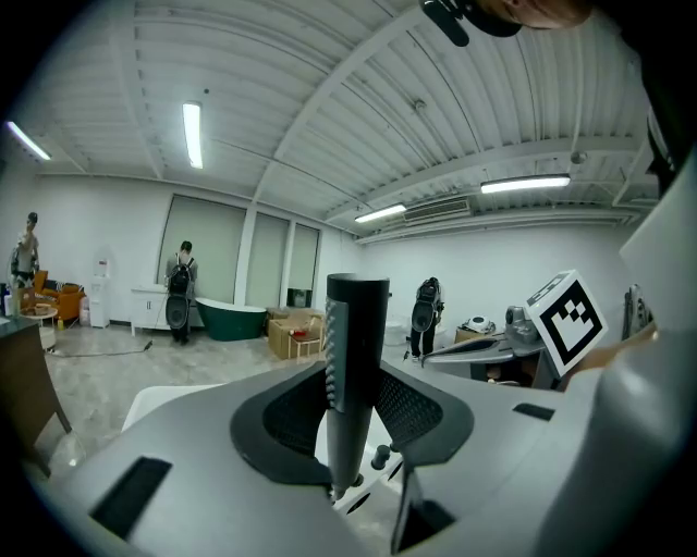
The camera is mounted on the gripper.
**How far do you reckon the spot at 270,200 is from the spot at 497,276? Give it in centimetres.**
472.4

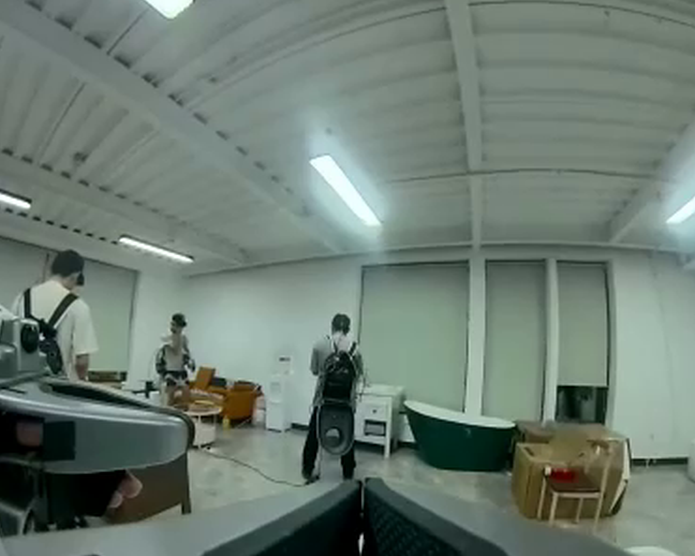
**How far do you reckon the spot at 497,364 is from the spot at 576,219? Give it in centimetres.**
201.4

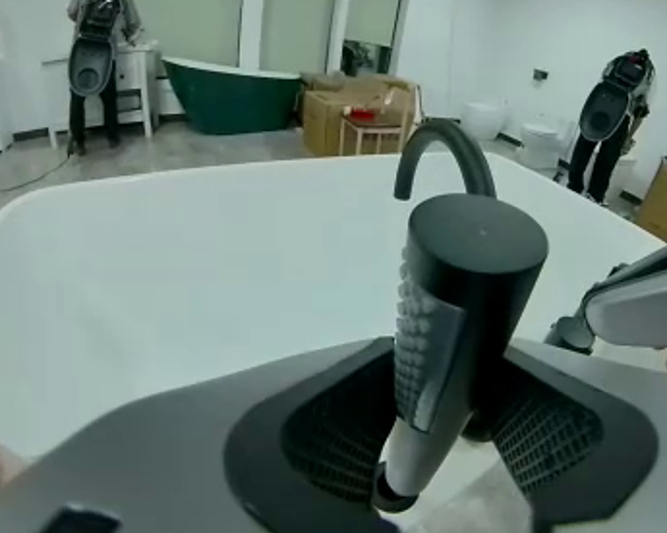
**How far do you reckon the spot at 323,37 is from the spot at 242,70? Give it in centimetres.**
103.2

